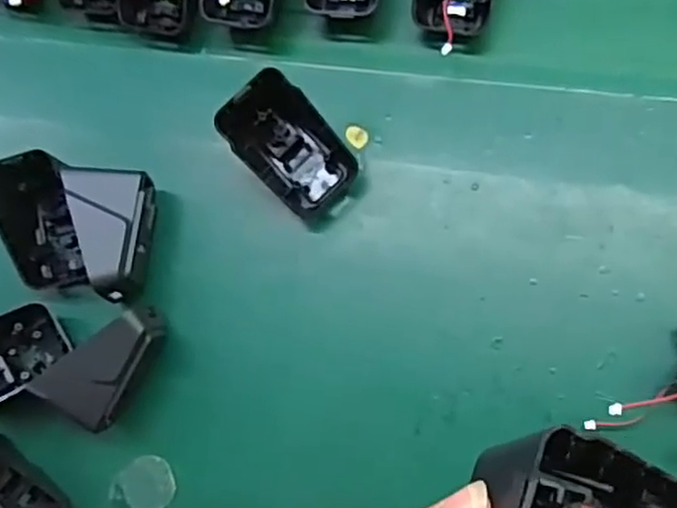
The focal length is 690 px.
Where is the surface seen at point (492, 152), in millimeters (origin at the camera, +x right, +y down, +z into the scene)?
(82, -52, 365)

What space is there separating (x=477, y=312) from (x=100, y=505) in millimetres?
226

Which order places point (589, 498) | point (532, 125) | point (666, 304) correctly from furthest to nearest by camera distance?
point (532, 125), point (666, 304), point (589, 498)

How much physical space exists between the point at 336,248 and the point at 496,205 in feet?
0.287

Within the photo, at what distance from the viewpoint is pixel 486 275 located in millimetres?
353

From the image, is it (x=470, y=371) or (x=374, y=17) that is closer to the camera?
(x=470, y=371)

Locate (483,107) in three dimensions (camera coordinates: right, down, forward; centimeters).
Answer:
(7.9, -7.7, 37.5)

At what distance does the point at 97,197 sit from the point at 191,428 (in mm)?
128

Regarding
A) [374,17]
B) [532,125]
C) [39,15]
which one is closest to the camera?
[532,125]

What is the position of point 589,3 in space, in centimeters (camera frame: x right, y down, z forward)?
(14.3, -13.9, 39.4)

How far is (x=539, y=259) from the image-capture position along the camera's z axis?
0.348 metres

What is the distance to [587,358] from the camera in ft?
1.093

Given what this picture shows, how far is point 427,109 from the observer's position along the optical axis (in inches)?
15.02

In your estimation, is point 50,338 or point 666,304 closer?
point 666,304

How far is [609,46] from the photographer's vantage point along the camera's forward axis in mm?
387

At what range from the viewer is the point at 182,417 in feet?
1.221

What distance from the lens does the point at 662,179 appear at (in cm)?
34.1

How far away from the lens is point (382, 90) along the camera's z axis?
1.286 ft

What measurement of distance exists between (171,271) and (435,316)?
0.483 feet

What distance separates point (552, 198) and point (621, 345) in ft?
0.270

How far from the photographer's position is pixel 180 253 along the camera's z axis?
39.3 centimetres

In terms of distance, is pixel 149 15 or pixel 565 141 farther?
pixel 149 15

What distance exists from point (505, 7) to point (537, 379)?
0.696 ft
